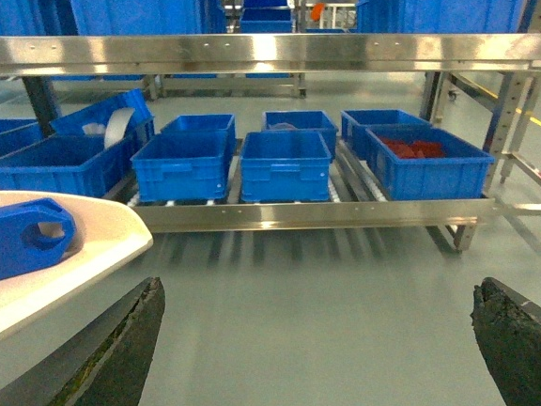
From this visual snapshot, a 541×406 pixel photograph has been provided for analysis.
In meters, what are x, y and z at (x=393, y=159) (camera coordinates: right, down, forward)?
(0.421, -0.150, 1.281)

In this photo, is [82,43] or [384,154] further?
[384,154]

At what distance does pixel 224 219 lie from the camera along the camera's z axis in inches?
50.98

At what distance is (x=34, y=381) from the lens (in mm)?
66

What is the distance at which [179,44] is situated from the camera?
1.001 metres

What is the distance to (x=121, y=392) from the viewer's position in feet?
0.261

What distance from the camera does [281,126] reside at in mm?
1848

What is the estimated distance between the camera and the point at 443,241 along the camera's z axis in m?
1.675

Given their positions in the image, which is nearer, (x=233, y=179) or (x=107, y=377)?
(x=107, y=377)

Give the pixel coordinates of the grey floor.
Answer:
(349, 292)

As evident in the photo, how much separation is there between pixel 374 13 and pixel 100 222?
1306 millimetres

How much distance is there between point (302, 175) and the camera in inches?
50.96

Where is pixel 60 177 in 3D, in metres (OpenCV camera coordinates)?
(-0.686, -0.084, 1.240)

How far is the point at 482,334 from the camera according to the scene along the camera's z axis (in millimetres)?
118

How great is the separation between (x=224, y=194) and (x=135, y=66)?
0.522m

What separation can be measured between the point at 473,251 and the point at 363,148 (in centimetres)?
66.0

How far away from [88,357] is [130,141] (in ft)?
5.629

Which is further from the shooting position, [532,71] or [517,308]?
[532,71]
